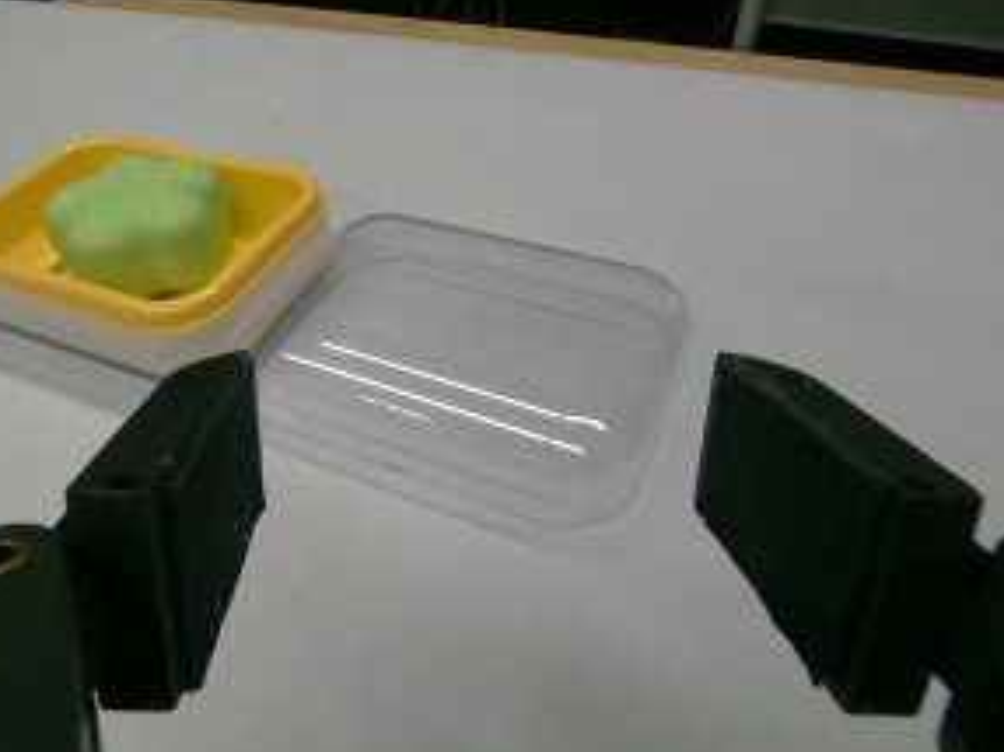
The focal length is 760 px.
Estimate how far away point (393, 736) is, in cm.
17.2
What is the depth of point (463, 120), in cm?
38.2
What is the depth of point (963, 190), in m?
0.30
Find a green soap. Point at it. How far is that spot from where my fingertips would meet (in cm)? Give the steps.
Where the fingertips would meet: at (475, 421), depth ≈ 11.2 cm
Green soap: at (134, 218), depth ≈ 25.6 cm
Ahead = object depth - fingertip depth = 25.6 - 11.2 = 14.4 cm
Right of the fingertips ≈ -10.3 cm
Down from the fingertips ≈ -6.0 cm
Straight-line distance = √(ahead² + right² + down²) = √(14.4² + (-10.3)² + (-6.0)²) = 18.7 cm
